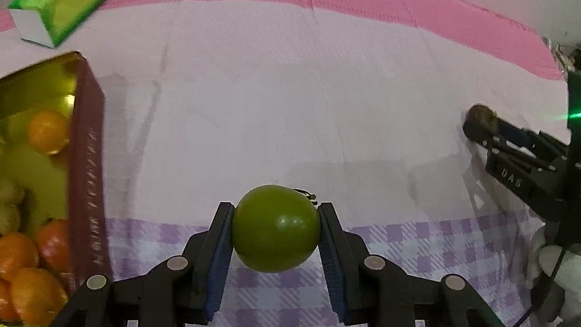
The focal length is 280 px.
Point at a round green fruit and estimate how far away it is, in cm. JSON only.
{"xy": [276, 228], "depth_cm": 9.4}
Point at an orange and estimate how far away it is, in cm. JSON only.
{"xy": [49, 124], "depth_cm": 15.6}
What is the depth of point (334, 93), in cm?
23.6
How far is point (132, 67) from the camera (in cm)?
22.7
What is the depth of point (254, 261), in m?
0.099
